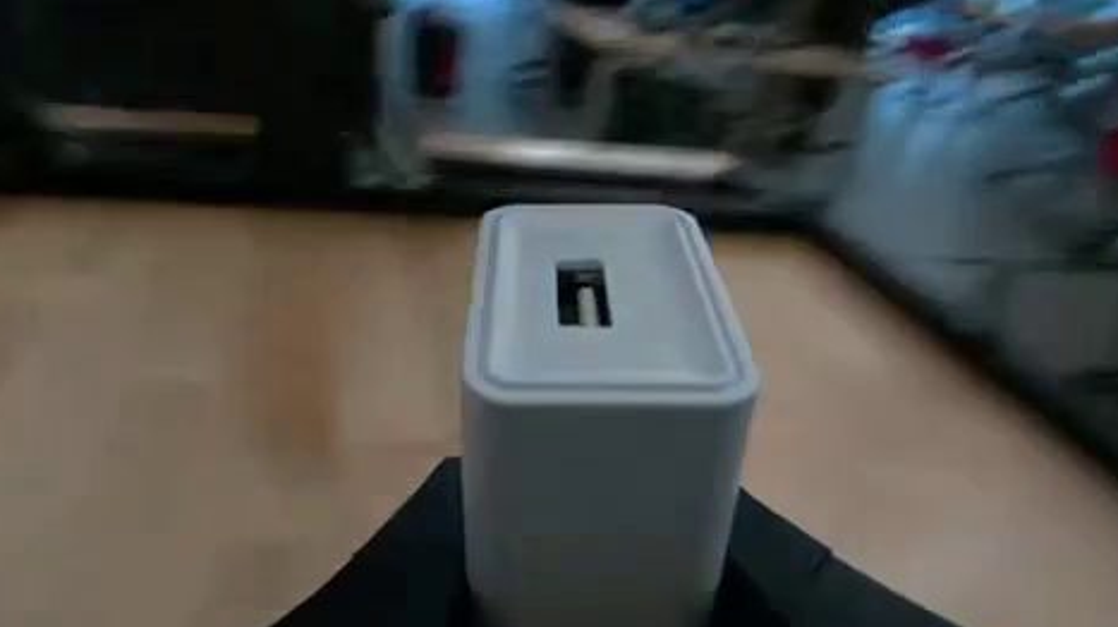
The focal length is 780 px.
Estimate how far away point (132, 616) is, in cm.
21.7
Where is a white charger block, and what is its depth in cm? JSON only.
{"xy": [609, 367], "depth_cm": 6.3}
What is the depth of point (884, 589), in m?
0.067
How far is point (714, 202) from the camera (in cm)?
54.5
